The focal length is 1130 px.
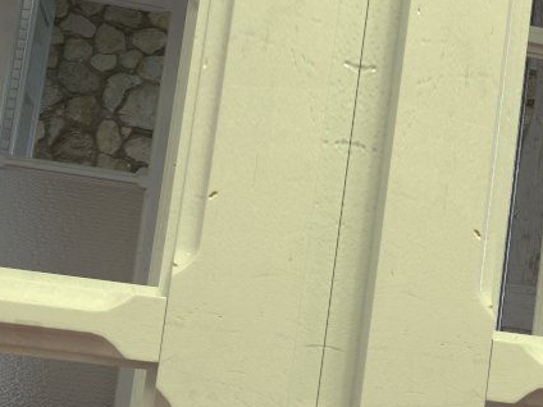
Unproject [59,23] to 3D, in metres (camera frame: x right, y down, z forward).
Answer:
(-0.53, -0.45, 2.97)

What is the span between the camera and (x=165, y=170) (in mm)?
1441

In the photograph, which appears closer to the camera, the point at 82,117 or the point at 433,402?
the point at 433,402

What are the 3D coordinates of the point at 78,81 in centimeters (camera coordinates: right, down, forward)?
(-48, -31, 296)

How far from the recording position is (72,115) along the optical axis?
2.95 meters

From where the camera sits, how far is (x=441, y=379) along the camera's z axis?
1.87ft

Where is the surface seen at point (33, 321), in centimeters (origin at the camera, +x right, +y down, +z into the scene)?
(-11, 6, 55)

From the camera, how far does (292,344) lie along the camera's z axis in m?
0.56

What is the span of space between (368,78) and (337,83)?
0.7 inches

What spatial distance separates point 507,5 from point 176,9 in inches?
96.6

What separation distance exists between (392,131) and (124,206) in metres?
2.39

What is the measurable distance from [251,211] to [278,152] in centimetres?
3

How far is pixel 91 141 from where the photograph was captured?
9.66 ft

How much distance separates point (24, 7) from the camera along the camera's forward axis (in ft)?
9.71

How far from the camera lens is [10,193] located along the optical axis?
2910mm

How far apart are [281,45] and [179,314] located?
0.14m

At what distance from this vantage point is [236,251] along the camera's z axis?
22.2 inches

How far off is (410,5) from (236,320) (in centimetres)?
19

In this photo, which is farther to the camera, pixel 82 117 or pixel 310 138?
pixel 82 117

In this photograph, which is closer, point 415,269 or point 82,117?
point 415,269

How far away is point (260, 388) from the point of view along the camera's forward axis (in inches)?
22.0
